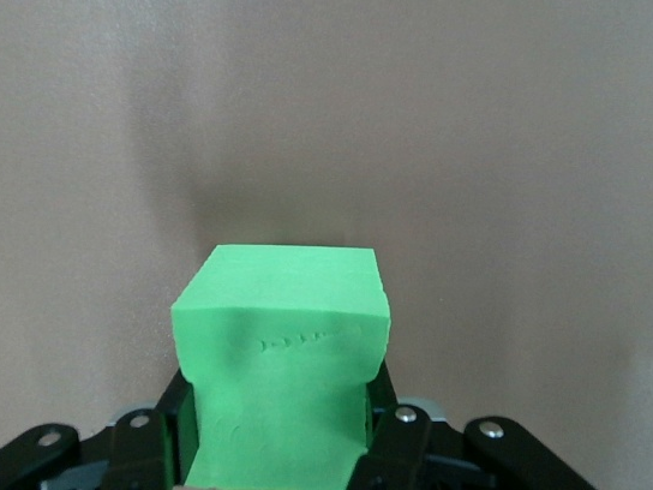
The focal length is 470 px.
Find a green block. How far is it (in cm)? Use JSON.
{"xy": [281, 327], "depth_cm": 13.0}
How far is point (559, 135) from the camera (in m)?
0.191
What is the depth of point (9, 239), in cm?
17.4
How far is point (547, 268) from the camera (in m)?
0.205
